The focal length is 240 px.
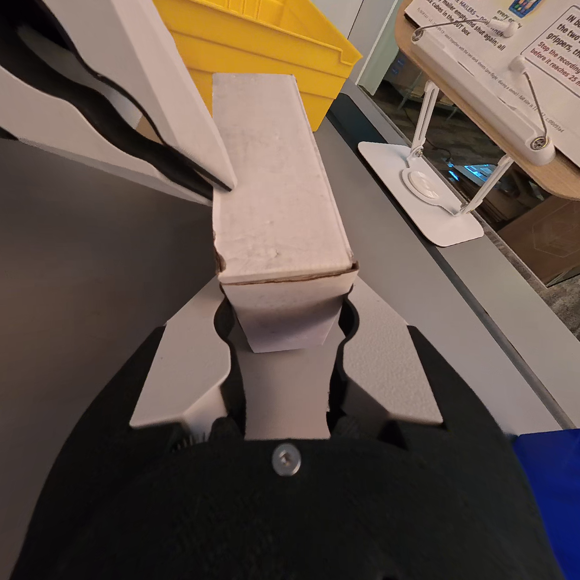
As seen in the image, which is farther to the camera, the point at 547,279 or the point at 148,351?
the point at 547,279

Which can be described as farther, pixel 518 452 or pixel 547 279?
pixel 547 279

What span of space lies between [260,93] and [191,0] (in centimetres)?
15.5

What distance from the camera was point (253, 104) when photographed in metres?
0.133

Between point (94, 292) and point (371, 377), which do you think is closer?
point (371, 377)

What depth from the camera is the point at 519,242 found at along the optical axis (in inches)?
81.52

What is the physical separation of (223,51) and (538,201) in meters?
3.326

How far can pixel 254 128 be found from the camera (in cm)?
12.3

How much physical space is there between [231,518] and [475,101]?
0.377 meters

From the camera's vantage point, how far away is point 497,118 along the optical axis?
0.791ft

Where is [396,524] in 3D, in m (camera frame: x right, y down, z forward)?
(0.018, 0.040, 0.042)

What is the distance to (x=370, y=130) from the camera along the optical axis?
463mm

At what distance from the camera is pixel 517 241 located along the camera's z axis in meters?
2.075

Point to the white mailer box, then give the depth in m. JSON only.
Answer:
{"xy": [276, 194], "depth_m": 0.104}

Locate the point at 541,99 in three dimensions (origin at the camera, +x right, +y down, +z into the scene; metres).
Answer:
(0.236, -0.178, 0.228)

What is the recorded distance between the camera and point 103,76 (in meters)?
0.068

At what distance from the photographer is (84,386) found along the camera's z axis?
0.138m

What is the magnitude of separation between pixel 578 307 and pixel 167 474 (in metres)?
3.168
